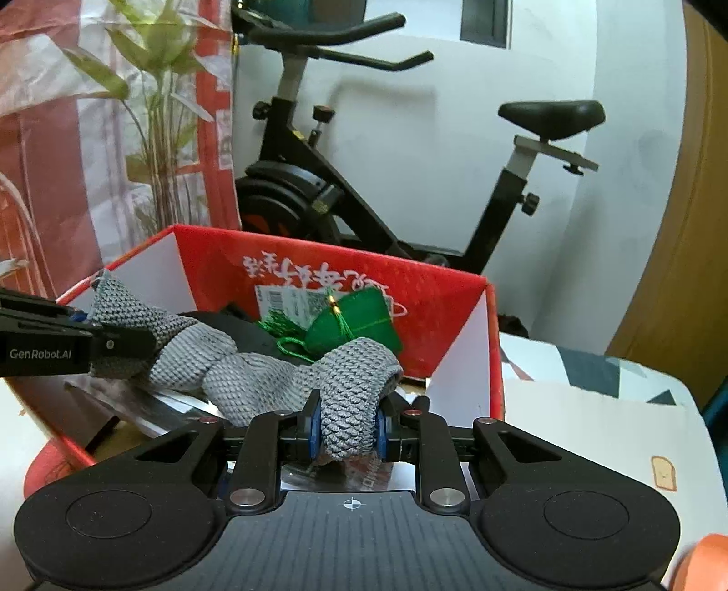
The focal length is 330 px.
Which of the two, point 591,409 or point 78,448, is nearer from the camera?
point 78,448

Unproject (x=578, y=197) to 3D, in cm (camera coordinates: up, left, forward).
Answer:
(35.3, -67.6, 77.8)

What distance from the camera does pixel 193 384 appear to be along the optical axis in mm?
187

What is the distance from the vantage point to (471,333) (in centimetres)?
23.4

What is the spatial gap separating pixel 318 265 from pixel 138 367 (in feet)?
0.525

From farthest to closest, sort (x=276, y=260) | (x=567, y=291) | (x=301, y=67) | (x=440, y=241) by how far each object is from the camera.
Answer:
(x=440, y=241), (x=567, y=291), (x=301, y=67), (x=276, y=260)

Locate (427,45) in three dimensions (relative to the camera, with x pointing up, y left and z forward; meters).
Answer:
(0.793, -0.231, 0.731)

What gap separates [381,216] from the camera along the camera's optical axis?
107.1 cm

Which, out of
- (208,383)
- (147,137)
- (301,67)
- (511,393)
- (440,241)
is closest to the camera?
(208,383)

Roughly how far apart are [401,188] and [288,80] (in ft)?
1.601

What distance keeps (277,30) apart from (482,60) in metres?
0.610

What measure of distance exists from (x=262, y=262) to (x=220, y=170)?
0.543 metres

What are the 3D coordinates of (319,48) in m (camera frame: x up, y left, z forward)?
(0.633, 0.066, 0.613)

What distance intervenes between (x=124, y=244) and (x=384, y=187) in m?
0.778

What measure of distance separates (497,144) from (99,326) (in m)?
1.022

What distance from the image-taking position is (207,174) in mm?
662

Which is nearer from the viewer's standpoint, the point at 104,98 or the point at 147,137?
the point at 104,98

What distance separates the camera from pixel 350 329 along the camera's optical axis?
23.6cm

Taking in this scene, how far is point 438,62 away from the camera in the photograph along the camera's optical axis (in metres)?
0.752

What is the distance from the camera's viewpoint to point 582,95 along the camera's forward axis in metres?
0.638

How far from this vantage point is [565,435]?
0.265 m

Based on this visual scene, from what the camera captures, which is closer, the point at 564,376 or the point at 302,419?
the point at 302,419

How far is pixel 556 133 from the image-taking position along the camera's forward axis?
0.508m
